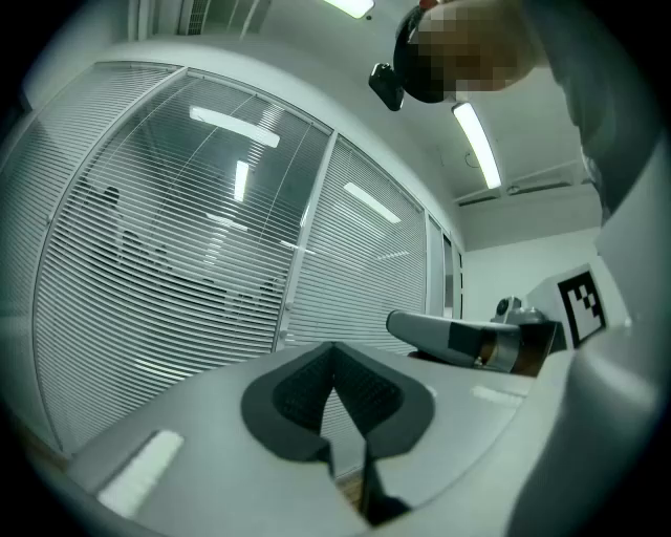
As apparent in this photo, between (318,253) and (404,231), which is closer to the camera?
(318,253)

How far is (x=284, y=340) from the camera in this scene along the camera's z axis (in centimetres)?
57.1

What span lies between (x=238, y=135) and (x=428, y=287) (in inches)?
65.34

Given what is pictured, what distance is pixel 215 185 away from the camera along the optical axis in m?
0.504

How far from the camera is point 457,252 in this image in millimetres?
1976

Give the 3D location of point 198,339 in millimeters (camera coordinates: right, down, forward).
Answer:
(-470, 249, 413)

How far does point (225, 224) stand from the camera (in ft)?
1.714

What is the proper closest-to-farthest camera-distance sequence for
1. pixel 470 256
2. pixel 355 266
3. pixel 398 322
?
1. pixel 398 322
2. pixel 355 266
3. pixel 470 256

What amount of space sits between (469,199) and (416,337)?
3.693 metres

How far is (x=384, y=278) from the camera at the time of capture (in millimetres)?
974

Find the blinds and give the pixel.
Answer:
(179,263)

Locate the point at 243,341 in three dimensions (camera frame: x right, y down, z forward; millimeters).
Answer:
(-338, 275, 502)

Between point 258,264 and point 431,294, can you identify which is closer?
point 258,264

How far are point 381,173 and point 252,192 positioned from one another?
3.340 ft

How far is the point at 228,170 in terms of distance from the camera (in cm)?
53.5

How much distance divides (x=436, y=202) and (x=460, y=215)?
1.276 metres

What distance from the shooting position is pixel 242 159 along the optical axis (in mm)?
574

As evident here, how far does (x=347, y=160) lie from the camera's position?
0.963 meters
